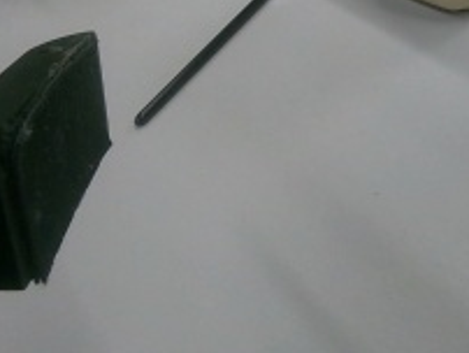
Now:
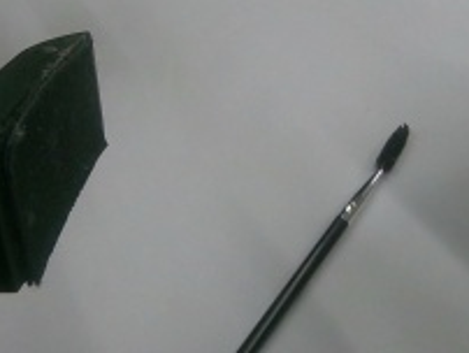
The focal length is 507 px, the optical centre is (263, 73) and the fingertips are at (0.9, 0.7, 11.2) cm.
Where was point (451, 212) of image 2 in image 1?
out of view
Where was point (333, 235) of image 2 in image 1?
[258, 3]
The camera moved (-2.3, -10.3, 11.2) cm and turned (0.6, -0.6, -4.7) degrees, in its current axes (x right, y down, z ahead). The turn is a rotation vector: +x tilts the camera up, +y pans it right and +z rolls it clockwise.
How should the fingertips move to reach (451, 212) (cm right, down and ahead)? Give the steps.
In image 1: out of view, so can't triangulate
Estimated depth ≈ 20.0 cm
Right of the camera = (x − centre x) × depth ÷ focal length = (451 − 263) × 20.0 ÷ 507 = 7.4 cm
Down from the camera = (y − centre y) × depth ÷ focal length = (212 − 73) × 20.0 ÷ 507 = 5.5 cm
From the fingertips = (right, down, depth) − fingertips = (7.4, 5.5, 20.0) − (0.9, 0.7, 11.2) = (6.5, 4.8, 8.8) cm
Would closing now pinch that exact spot? no
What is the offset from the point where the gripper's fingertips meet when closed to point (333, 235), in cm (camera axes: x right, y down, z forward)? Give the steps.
In image 1: (258, 3)
Lens distortion: small
With the camera's turn undone = (258, 3) rotated by (-0.6, 0.6, 4.7) degrees = (269, 8)
Shift in y = 8 − 235 = -227 px
Pixels from centre = 8 − 73 = -65 px
Depth = (focal length × move down − pixels from centre × move ahead) ÷ shift = (507 × (-10.3) − (-65) × 11.2) ÷ (-227) = (-5222.1 − (-728)) ÷ (-227) = -4494.1 ÷ (-227) = 19.8 cm
Right of the camera = (x − centre x) × depth ÷ focal length = (333 − 263) × 19.8 ÷ 507 = 2.7 cm
Down from the camera = (y − centre y) × depth ÷ focal length = (235 − 73) × 19.8 ÷ 507 = 6.3 cm
From the fingertips = (right, down, depth) − fingertips = (2.7, 6.3, 19.8) − (0.9, 0.7, 11.2) = (1.8, 5.6, 8.6) cm
Would closing now pinch that exact spot? no
